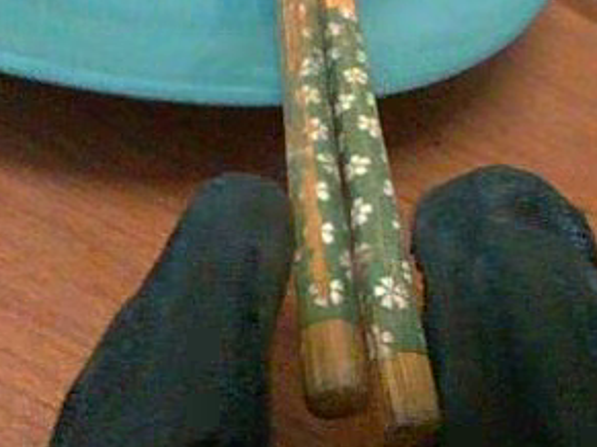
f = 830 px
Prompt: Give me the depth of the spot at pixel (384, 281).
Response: 0.096 m.

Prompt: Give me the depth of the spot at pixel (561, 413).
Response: 0.064 m.

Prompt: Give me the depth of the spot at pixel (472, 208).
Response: 0.089 m.

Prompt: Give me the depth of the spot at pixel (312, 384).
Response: 0.089 m.

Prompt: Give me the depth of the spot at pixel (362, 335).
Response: 0.093 m.

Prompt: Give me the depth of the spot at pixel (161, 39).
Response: 0.136 m.

